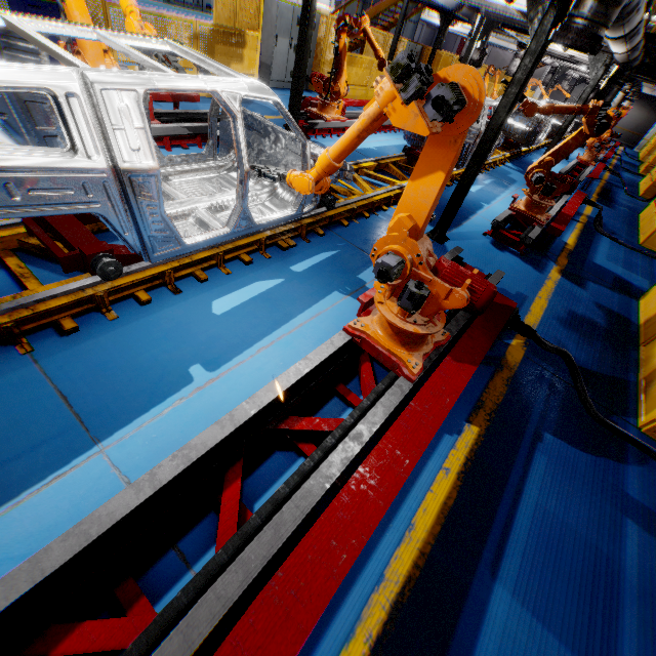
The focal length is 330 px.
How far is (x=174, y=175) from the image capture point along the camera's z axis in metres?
4.43

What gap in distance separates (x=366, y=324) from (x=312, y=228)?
8.13ft

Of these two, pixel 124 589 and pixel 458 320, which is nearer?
pixel 124 589

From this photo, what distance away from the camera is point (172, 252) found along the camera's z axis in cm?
304

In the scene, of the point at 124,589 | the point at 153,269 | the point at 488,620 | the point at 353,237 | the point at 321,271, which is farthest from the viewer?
the point at 353,237

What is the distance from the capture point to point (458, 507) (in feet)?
8.48

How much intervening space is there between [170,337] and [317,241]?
105 inches

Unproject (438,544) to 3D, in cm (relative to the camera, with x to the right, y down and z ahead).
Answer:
(79, 156, 236)

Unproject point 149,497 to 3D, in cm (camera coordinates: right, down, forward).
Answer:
(-99, 93, 181)

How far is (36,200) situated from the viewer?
2.04 meters

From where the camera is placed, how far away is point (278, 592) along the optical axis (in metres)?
1.47

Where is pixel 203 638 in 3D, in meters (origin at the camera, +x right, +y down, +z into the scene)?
(-0.56, 1.40, 1.48)

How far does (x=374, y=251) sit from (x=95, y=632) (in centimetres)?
293

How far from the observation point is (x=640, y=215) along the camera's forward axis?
37.0 ft

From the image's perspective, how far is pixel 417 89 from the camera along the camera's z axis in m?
2.07

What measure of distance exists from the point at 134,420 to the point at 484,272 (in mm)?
5394

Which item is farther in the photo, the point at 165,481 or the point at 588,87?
the point at 588,87

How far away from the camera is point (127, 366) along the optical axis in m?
2.74

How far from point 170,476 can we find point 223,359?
1.26m

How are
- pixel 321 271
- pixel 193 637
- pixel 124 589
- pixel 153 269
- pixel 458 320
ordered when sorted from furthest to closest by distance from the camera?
pixel 321 271
pixel 458 320
pixel 153 269
pixel 124 589
pixel 193 637

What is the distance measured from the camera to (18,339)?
8.62ft

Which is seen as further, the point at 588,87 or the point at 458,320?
the point at 588,87

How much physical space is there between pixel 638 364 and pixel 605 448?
83.2 inches
